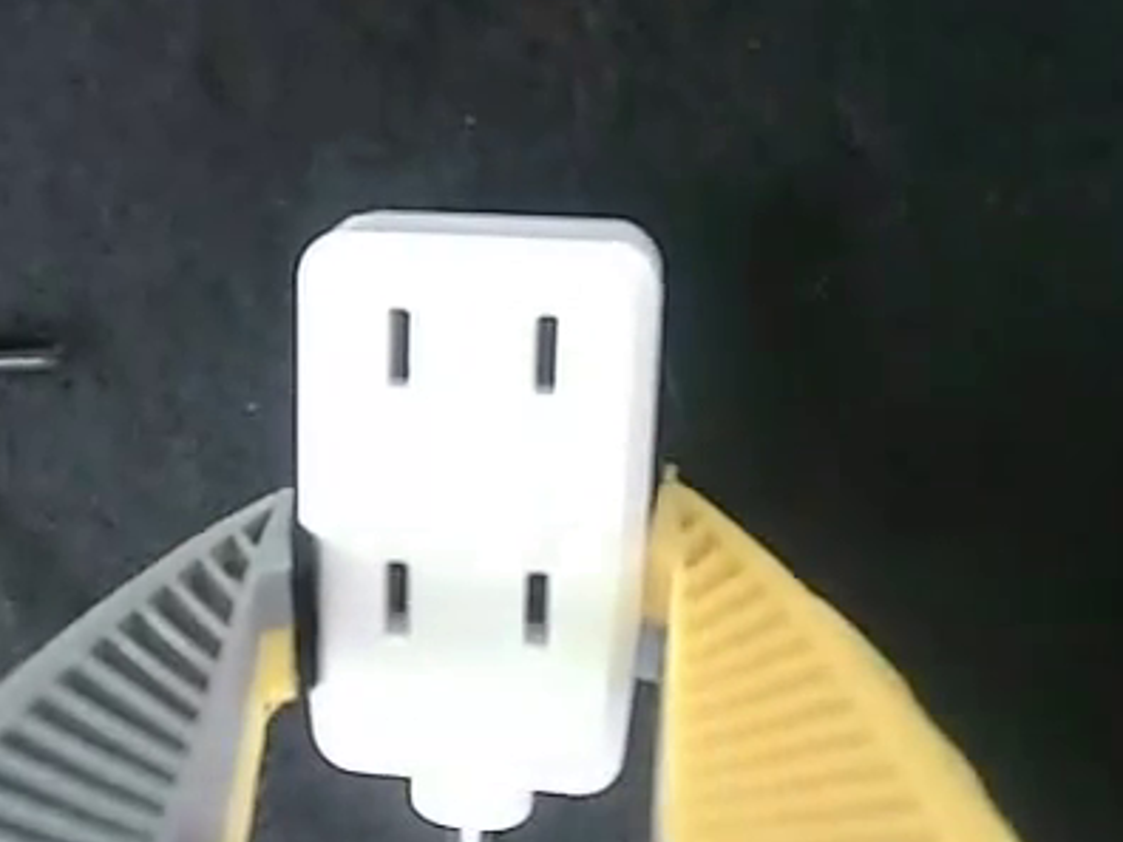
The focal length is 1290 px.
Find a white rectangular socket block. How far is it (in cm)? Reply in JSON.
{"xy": [477, 350], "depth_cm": 10.8}
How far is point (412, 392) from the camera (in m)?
0.110
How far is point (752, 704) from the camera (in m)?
0.097
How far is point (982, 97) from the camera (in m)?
0.121
